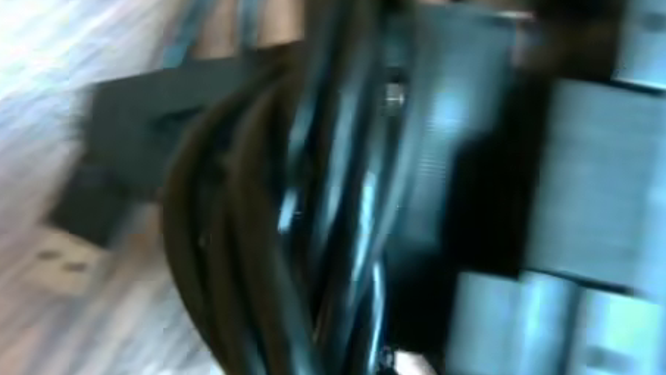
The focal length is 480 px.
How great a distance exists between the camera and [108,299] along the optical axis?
16.7 centimetres

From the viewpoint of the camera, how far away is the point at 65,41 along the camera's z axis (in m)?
0.157

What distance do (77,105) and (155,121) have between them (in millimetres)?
73

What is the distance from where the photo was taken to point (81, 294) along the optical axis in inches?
6.41

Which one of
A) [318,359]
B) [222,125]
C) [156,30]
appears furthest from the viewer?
[156,30]

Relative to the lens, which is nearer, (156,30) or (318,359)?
(318,359)

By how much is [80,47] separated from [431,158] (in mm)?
130

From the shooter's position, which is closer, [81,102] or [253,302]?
[253,302]

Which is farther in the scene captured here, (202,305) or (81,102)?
(81,102)

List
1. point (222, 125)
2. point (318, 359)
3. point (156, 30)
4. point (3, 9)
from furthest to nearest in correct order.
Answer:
point (156, 30), point (3, 9), point (222, 125), point (318, 359)

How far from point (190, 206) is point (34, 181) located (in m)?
0.099

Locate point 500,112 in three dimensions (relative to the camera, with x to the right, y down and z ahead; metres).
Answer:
(0.030, -0.013, 0.084)

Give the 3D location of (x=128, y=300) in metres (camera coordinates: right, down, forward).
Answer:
(-0.073, 0.040, 0.171)

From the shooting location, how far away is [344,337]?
72 millimetres

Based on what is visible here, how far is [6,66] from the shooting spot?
5.89 inches

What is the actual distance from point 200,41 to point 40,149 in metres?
0.065

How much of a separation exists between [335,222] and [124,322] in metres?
0.128

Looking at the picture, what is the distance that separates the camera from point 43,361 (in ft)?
0.518

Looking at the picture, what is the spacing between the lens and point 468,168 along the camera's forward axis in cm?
8.4

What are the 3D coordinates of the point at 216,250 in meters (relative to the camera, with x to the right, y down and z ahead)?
(-0.018, 0.010, 0.076)

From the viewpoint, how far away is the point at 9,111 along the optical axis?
151mm

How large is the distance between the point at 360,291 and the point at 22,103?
0.437 feet

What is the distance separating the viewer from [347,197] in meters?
0.076
